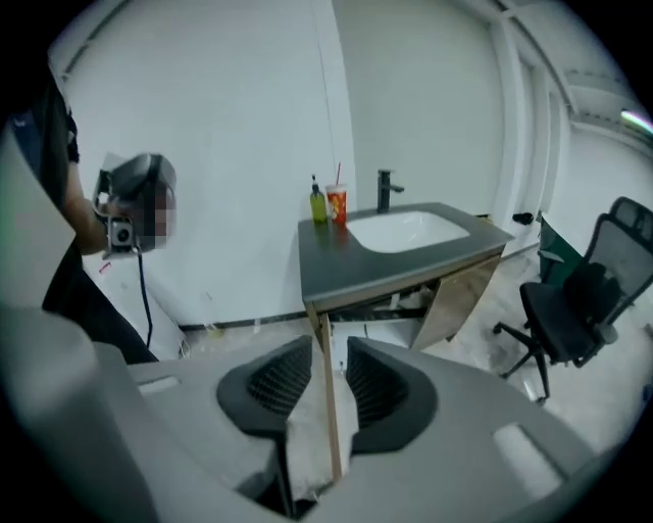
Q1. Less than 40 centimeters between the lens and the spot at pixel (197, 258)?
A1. No.

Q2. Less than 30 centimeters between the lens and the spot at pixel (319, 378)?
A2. No.

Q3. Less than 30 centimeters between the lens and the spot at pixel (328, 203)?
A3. No.

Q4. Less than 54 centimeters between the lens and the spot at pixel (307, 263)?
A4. Yes.

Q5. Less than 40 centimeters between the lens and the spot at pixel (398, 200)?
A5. No.

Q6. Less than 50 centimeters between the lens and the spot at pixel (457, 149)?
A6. No.

